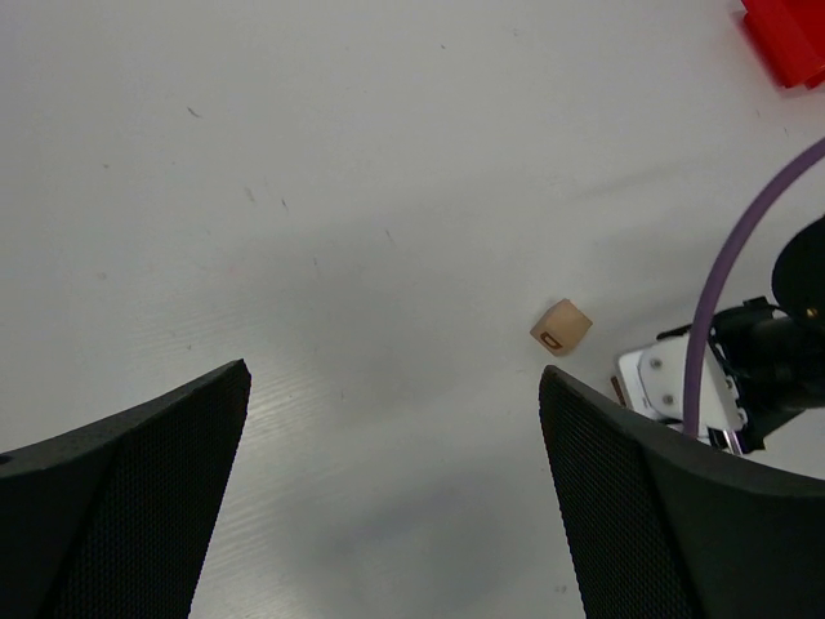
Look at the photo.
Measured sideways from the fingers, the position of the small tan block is 0.121 metres right.
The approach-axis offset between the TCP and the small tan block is 0.159 metres.
